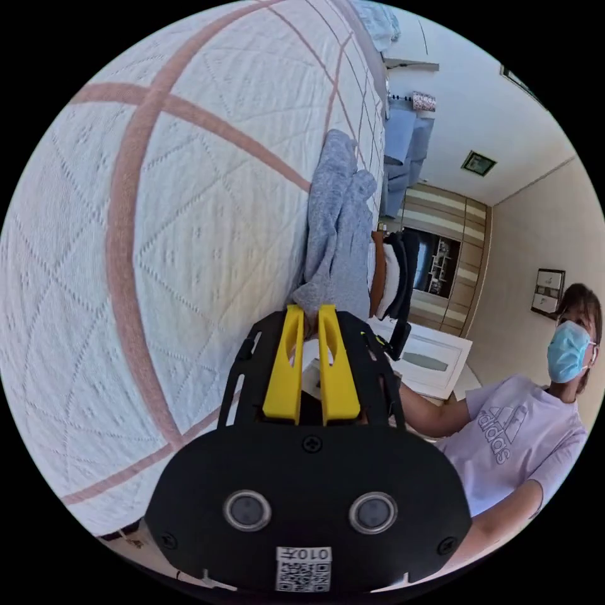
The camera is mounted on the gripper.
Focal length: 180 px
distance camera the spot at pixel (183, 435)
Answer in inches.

3.5 inches

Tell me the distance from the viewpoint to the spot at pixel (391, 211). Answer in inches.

104.2 inches

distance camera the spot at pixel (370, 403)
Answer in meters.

0.063 meters

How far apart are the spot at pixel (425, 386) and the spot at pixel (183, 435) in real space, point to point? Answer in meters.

2.728 meters

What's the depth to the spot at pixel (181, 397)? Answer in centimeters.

8.6 centimeters

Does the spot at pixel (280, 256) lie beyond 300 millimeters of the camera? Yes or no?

No

